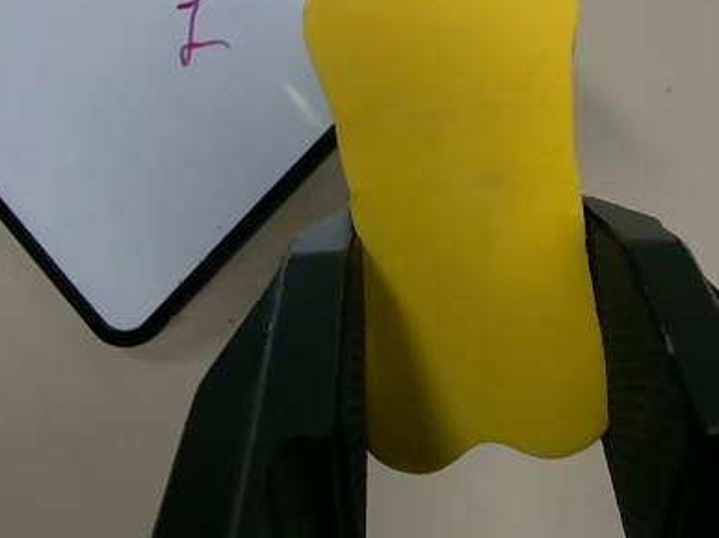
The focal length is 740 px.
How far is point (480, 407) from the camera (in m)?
0.086
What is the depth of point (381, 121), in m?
0.091
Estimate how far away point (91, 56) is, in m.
0.229
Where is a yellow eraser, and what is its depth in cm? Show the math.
Pixel: (463, 204)
Opposite edges: (354, 220), (581, 194)
Size in the image = sqrt((581 - 354)**2 + (220 - 194)**2) = 228 px
True size ~ 2.8 cm
Distance = focal length * true size / size in the image = 740 * 2.8 / 228 = 9.1 cm
